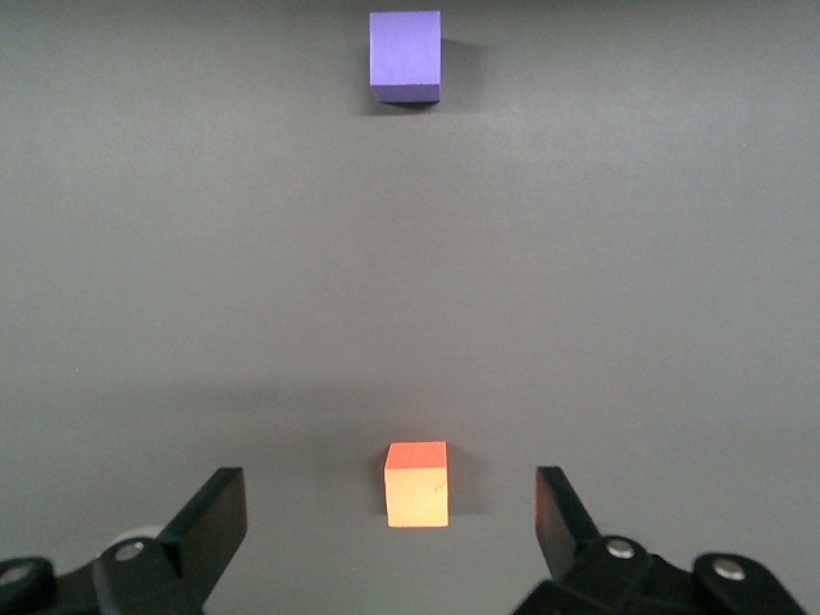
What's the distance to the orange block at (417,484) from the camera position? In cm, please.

Around 48.6 cm.

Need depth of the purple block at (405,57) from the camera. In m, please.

Around 0.424 m.

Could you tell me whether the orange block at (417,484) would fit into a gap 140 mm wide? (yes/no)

Yes.

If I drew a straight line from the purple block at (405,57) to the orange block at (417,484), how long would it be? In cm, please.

Around 39.4 cm.

